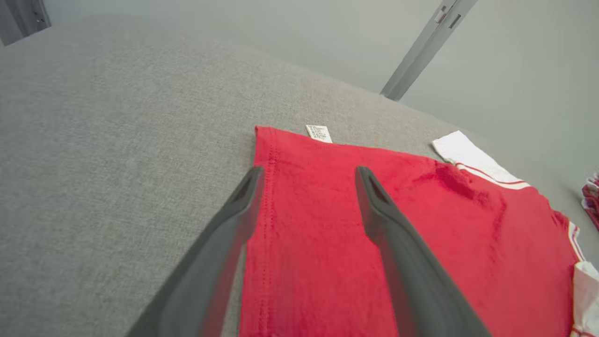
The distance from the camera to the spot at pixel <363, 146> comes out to 0.260 metres.
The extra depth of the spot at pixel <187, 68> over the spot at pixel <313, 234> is 0.085 metres.
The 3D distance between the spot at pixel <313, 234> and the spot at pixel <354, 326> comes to 0.063 metres.
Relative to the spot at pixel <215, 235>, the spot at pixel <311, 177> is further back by 0.129 metres.
